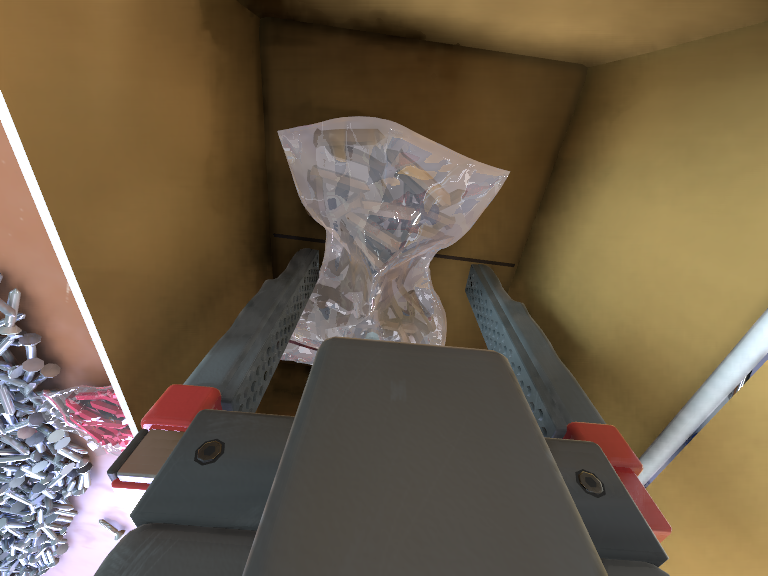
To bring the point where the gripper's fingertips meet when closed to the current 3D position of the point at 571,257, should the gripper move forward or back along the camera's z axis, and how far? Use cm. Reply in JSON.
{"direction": "back", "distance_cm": 3.5}

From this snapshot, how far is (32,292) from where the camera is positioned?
20.5cm

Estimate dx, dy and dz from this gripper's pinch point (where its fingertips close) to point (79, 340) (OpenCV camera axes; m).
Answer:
(-0.225, 0.047, 0.055)

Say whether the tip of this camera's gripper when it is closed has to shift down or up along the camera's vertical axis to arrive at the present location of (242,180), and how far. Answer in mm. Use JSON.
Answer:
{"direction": "up", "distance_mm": 38}

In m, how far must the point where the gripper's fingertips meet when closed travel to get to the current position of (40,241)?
0.214

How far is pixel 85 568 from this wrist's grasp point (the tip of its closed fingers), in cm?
60.9

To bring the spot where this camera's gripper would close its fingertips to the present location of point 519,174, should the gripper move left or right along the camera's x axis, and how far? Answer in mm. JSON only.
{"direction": "right", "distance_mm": 64}

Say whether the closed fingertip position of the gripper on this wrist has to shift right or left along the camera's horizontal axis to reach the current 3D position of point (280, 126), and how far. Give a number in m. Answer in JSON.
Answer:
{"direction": "left", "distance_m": 0.056}

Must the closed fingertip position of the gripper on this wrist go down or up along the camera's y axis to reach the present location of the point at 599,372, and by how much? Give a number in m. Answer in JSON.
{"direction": "down", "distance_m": 0.039}

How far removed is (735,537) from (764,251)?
6.7 cm

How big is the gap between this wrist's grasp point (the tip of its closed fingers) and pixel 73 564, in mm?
608

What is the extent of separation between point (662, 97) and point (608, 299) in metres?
0.066

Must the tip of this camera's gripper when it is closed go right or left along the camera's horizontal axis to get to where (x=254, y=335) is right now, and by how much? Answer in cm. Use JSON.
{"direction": "left", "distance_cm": 4.6}

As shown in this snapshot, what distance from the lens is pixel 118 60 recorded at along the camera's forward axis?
69mm

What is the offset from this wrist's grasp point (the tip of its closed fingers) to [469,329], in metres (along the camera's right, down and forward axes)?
(0.052, 0.037, 0.038)

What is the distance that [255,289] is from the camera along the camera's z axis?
0.166m

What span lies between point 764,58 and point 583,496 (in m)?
0.105

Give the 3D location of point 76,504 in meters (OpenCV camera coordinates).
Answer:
(-0.332, 0.234, 0.334)

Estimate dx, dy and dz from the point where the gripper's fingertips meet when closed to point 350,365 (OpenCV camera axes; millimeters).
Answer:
(-10, 21, -124)

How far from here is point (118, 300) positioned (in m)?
0.078
